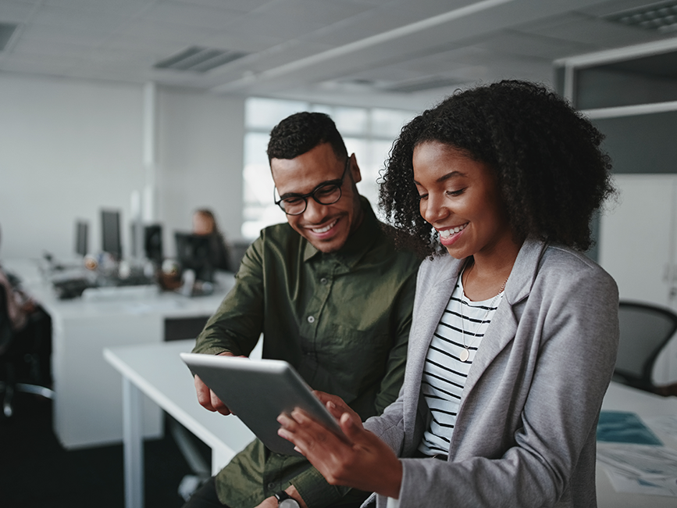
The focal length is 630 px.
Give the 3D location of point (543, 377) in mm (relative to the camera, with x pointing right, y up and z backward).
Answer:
(341, -205, -1062)

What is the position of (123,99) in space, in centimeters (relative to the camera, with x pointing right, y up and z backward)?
(-274, 197, -805)

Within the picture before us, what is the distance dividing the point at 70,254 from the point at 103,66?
7.75 ft

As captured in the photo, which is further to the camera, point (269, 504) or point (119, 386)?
point (119, 386)

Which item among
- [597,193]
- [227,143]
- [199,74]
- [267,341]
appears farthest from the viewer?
[227,143]

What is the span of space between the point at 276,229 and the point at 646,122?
4.94m

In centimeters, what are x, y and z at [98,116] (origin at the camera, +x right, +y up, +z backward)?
(-300, 171, -789)

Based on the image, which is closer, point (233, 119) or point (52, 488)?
point (52, 488)

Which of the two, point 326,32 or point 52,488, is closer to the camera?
point 52,488

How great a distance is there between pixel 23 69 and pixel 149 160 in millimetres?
1774

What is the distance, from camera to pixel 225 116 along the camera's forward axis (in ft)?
28.5

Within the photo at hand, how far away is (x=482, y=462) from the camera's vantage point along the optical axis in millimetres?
1050

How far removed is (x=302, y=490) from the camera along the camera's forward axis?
4.66ft

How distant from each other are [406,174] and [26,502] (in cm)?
268

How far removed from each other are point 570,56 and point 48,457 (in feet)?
17.7

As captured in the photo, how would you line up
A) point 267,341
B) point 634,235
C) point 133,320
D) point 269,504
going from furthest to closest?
point 634,235
point 133,320
point 267,341
point 269,504

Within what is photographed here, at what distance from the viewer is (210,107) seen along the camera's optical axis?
8562 millimetres

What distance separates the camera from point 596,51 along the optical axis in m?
5.67

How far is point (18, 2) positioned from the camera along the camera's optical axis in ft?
14.6

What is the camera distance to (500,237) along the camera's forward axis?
121 centimetres

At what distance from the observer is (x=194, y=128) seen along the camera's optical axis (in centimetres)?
845

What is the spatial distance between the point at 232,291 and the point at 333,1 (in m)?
3.15

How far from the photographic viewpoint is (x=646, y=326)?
3196 mm
